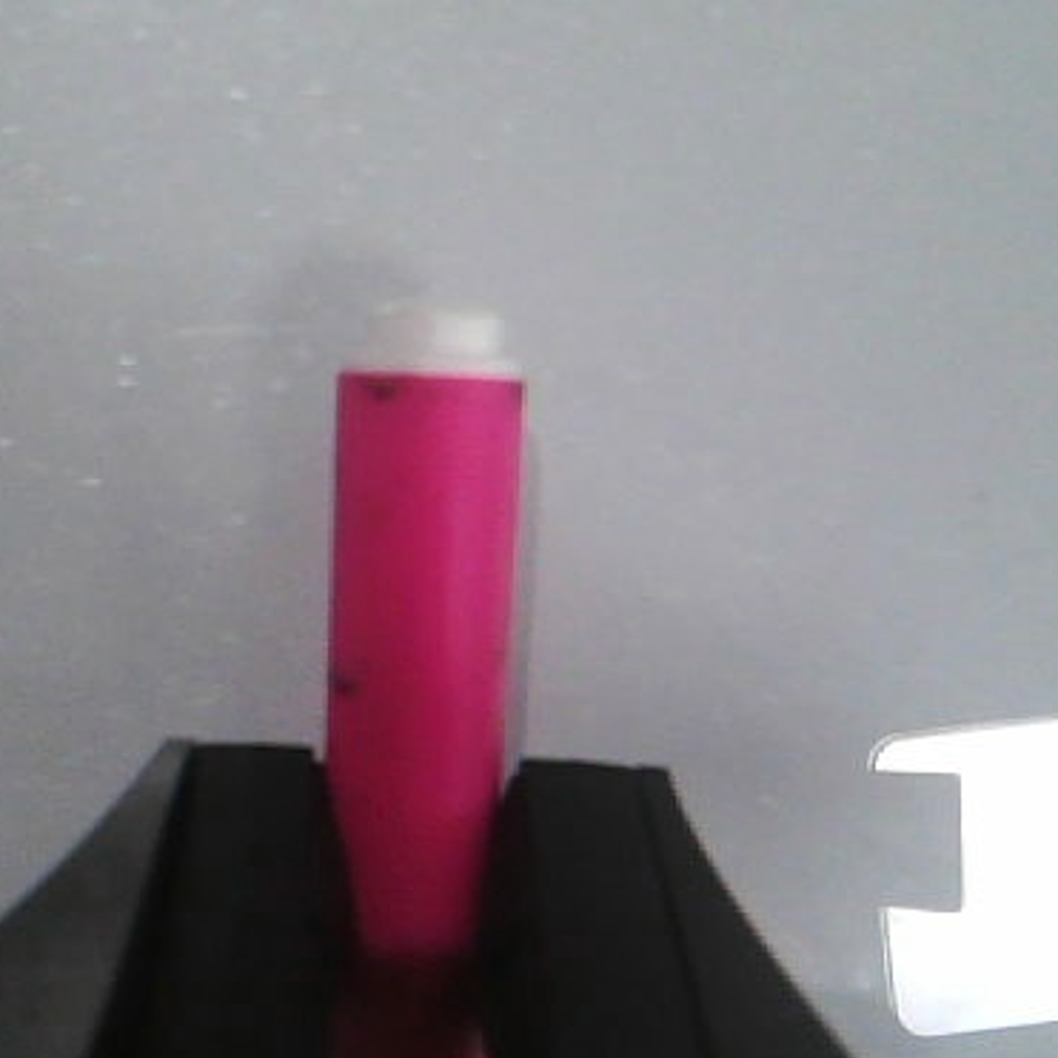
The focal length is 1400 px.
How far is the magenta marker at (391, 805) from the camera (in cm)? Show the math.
True size ≈ 1.2 cm
Edges: (335, 803), (492, 810)
Size in the image = √((492 - 335)² + (810 - 803)²) = 157 px
Depth = focal length × true size / size in the image = 1400 × 1.2 / 157 = 10.7 cm
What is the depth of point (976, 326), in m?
0.14
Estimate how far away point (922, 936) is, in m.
0.15
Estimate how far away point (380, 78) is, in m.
0.14
